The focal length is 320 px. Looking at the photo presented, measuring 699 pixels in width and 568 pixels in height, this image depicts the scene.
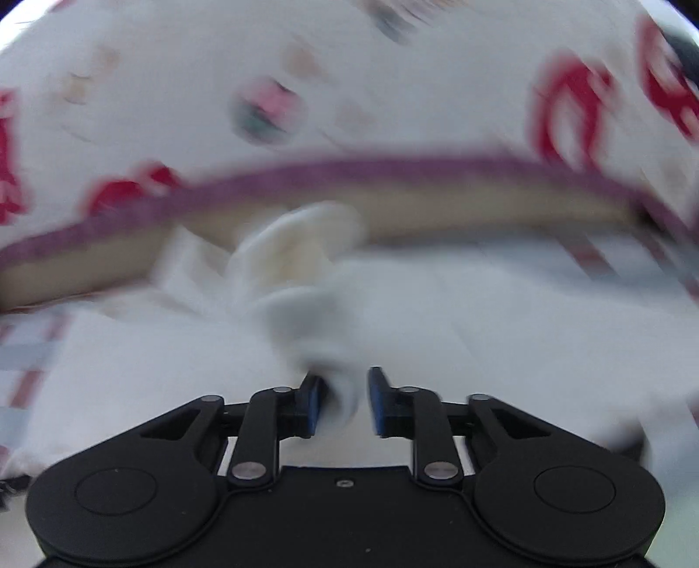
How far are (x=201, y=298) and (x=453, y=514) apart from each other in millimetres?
322

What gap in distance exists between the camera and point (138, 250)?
1.269ft

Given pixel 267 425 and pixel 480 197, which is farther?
pixel 480 197

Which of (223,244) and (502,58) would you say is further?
(223,244)

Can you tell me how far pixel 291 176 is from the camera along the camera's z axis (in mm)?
346

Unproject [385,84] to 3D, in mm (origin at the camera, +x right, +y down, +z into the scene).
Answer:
(35, -225, 285)

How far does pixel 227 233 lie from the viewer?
1.259 feet

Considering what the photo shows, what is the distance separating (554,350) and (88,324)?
19.63 inches

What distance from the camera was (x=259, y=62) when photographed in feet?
0.866

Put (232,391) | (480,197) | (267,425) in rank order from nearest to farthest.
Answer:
(267,425)
(232,391)
(480,197)

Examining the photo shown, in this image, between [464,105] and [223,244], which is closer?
[464,105]

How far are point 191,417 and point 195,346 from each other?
20.8cm

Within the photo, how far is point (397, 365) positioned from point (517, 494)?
0.199 meters

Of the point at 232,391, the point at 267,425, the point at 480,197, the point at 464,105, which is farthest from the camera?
the point at 480,197

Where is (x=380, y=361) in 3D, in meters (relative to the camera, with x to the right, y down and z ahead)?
(0.021, 0.046, 0.249)

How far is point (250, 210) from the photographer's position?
0.369 m

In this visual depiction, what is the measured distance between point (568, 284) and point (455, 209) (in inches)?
6.49

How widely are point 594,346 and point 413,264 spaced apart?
8.21 inches

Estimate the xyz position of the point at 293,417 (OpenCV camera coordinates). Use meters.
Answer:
(-0.017, 0.033, 0.089)

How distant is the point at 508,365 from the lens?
0.776 feet

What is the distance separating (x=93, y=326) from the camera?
298 mm

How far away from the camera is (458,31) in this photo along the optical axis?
0.805 feet

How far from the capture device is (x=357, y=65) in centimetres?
27.2
